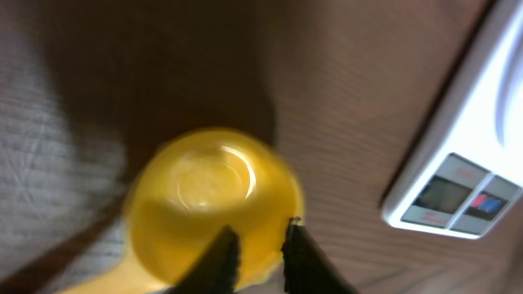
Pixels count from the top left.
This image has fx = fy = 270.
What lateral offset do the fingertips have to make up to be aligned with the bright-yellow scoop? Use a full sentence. The lateral shift required before the jaws line up with the bright-yellow scoop is 0.8 in left.
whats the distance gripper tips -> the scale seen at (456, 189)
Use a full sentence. The gap from the gripper tips to the scale is around 6.5 in.
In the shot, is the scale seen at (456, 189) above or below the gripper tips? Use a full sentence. The scale seen at (456, 189) appears above the gripper tips in the shot.
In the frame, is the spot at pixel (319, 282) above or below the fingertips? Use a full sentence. In the frame, the spot at pixel (319, 282) is below the fingertips.
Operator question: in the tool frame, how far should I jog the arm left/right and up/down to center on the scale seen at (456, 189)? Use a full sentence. To center the scale seen at (456, 189) on the tool axis, the gripper moves 5.4 in right and 1.5 in down.
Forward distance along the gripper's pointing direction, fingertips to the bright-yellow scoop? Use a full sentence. The axial distance from the jaws to the bright-yellow scoop is 1.0 in.
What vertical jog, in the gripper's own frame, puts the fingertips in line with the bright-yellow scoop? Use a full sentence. The gripper's vertical error to the bright-yellow scoop, expressed in its own frame, is 0.3 in up.
